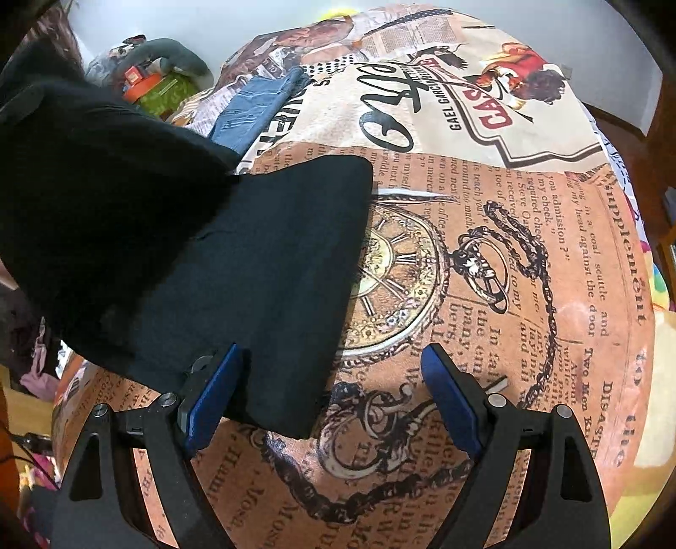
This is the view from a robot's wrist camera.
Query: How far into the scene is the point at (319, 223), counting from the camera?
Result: Around 15.7 cm
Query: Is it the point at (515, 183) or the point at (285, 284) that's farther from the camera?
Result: The point at (515, 183)
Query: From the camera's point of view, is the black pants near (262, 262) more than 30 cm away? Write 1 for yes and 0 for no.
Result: 0
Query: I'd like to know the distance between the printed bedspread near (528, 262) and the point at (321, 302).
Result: Around 15.3 cm
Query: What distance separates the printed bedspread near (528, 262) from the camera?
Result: Around 15.1 cm
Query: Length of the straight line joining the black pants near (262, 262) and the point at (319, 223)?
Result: Around 4.2 cm
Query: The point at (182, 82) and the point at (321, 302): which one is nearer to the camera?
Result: The point at (321, 302)
